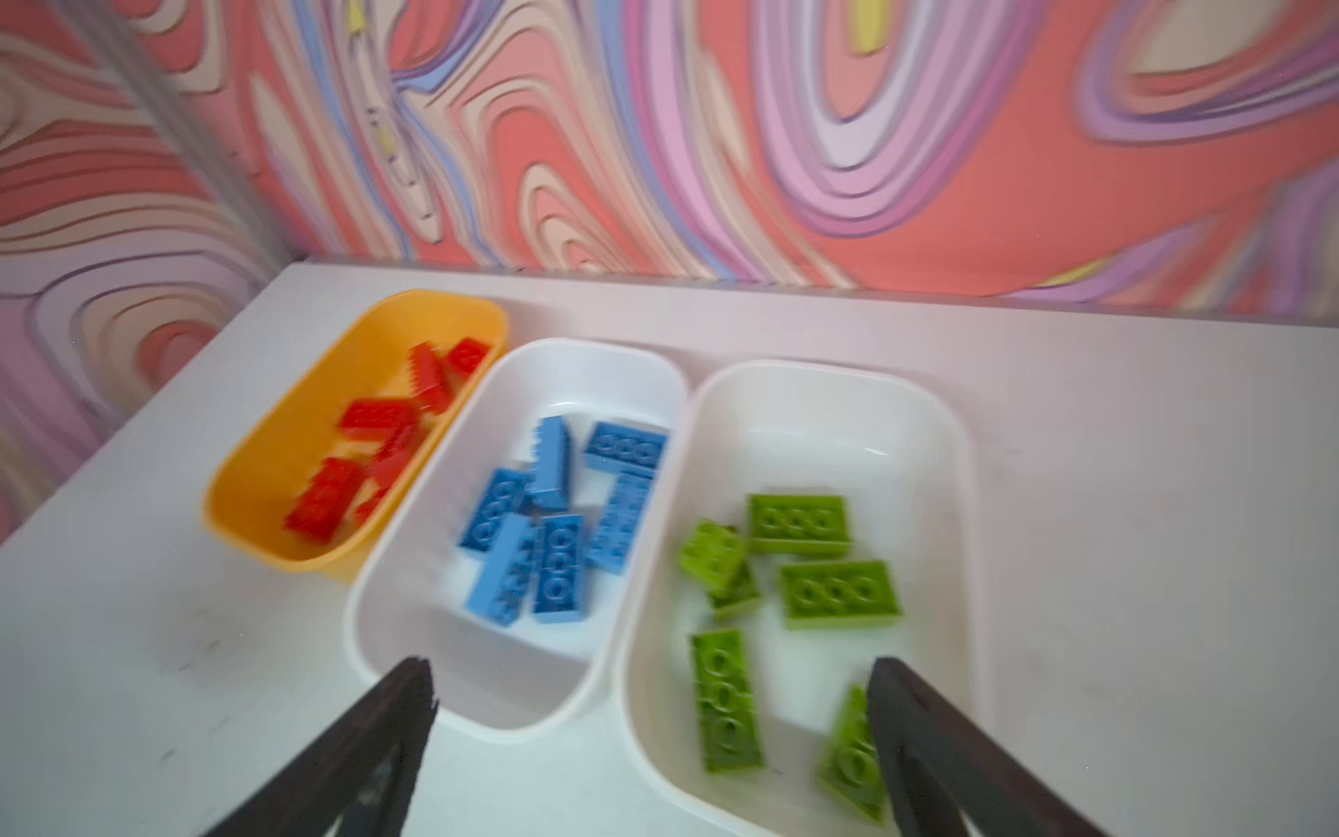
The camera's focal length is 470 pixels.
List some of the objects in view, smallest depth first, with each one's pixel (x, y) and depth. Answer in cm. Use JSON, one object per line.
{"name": "green toy brick", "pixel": [848, 768], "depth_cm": 23.1}
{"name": "green toy brick", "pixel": [729, 739], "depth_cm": 24.6}
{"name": "green toy brick", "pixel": [851, 594], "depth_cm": 27.7}
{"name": "green toy brick", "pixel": [713, 554], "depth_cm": 27.8}
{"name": "green toy brick", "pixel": [743, 596], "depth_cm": 28.4}
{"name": "white plastic bin", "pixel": [518, 682], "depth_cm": 29.5}
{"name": "blue toy brick", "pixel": [498, 596], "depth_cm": 29.9}
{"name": "green toy brick", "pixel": [805, 526], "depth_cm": 30.1}
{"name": "blue toy brick", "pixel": [561, 594], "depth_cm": 30.9}
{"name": "blue toy brick", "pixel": [611, 545], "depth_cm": 31.7}
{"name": "white plastic bin", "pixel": [901, 461], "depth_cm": 32.9}
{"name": "blue toy brick", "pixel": [549, 483], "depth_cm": 33.8}
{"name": "blue toy brick", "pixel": [505, 494], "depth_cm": 35.6}
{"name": "blue toy brick", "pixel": [611, 448], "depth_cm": 35.8}
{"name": "yellow plastic bin", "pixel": [248, 500], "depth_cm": 36.9}
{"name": "red toy brick", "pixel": [395, 453], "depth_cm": 36.9}
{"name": "red toy brick", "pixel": [319, 512], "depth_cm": 37.7}
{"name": "red toy brick", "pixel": [432, 388], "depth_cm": 41.9}
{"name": "red toy brick", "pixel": [364, 419], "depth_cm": 42.3}

